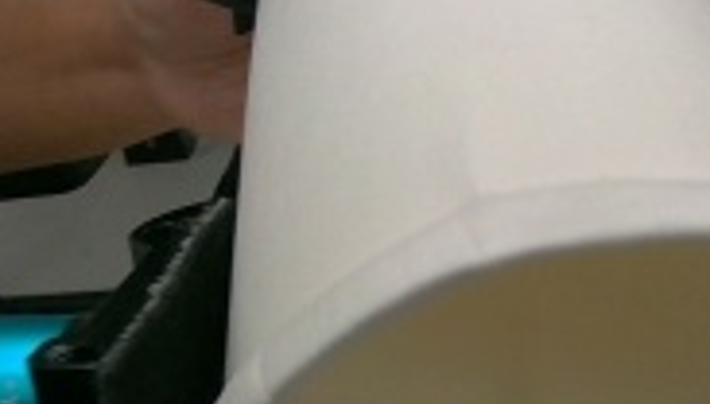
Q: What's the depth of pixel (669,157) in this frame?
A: about 6.1 centimetres
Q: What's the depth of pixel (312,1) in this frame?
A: about 8.7 centimetres
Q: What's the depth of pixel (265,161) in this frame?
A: about 8.4 centimetres
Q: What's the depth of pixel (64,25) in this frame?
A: about 30.8 centimetres
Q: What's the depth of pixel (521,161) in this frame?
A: about 6.1 centimetres
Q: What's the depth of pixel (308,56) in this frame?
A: about 8.4 centimetres
